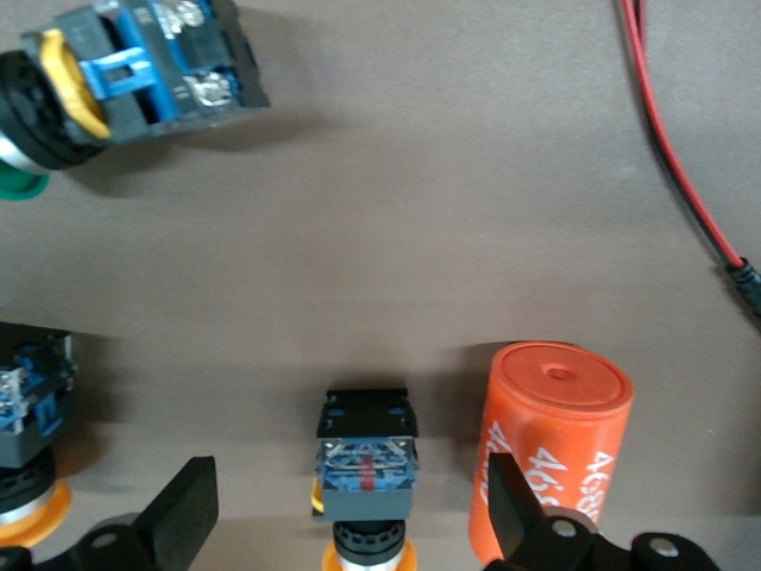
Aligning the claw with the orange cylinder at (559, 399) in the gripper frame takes 0.07 metres to the right and 0.03 metres up.
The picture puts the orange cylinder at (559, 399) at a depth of 0.14 metres.
